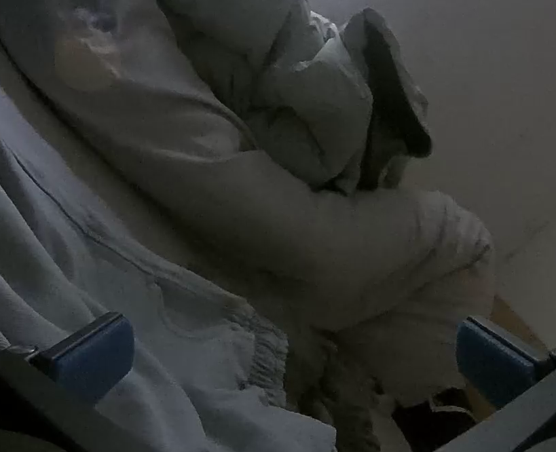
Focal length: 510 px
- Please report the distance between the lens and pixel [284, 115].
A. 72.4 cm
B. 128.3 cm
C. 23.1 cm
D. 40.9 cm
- A
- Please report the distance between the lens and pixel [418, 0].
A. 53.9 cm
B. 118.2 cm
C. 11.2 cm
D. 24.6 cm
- B
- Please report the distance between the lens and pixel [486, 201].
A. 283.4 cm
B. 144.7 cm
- B
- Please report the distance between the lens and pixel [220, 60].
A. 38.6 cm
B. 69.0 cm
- B
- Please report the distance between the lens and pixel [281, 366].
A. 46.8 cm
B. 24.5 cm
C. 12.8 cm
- A
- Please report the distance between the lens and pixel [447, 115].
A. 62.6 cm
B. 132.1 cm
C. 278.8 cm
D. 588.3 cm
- B
